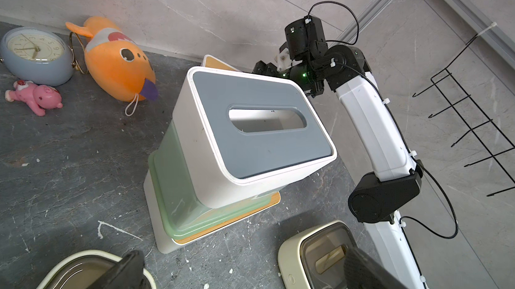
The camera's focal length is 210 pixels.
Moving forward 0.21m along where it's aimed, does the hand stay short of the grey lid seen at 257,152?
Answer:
no
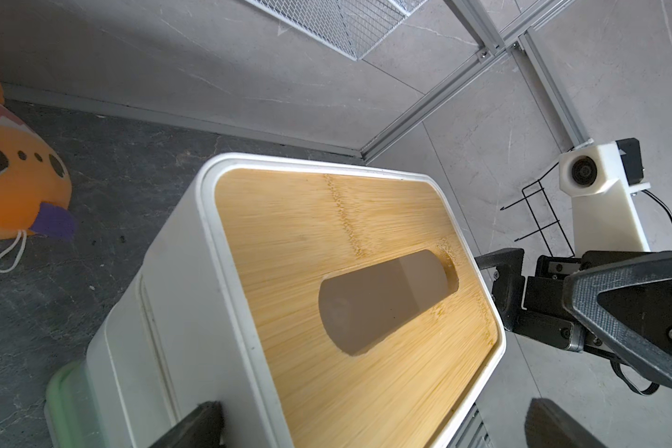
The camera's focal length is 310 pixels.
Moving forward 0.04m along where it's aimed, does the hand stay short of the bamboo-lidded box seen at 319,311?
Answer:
no
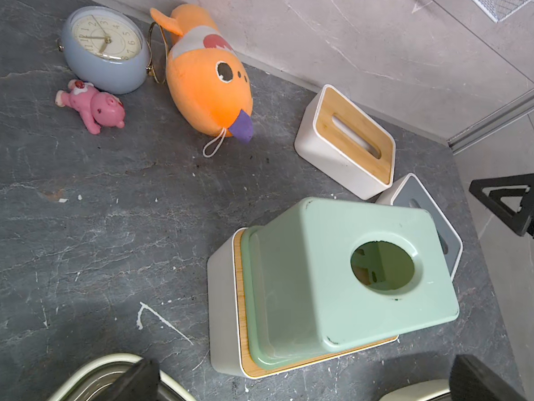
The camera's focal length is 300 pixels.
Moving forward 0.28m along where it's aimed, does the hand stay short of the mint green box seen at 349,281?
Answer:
no
